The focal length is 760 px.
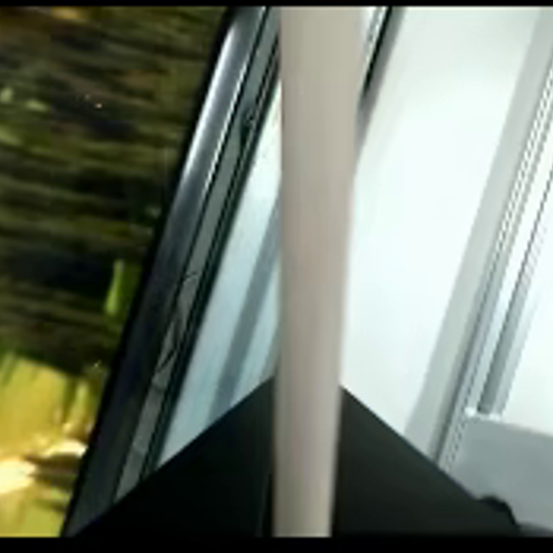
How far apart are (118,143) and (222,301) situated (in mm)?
76

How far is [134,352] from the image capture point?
304 mm

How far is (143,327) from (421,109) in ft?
0.491

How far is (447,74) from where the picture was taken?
1.076 ft

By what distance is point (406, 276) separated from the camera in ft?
1.084

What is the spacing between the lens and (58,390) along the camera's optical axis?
300 mm

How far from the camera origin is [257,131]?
1.026 ft

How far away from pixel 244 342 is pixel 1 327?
0.096 metres

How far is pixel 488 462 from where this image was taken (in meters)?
0.334

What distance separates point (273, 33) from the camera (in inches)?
12.39

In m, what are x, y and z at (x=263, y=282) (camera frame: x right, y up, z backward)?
(-0.005, -0.003, -0.317)

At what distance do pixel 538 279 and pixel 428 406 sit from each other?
76mm

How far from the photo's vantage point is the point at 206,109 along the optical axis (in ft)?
1.021

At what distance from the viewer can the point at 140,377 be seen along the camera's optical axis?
1.004 feet

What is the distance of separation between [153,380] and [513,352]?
15.8 cm

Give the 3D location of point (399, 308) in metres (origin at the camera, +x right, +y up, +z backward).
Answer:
(0.054, -0.014, -0.331)

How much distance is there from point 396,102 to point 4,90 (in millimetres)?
159

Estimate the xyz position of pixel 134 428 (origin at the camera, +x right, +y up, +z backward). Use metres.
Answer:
(-0.058, -0.062, -0.309)
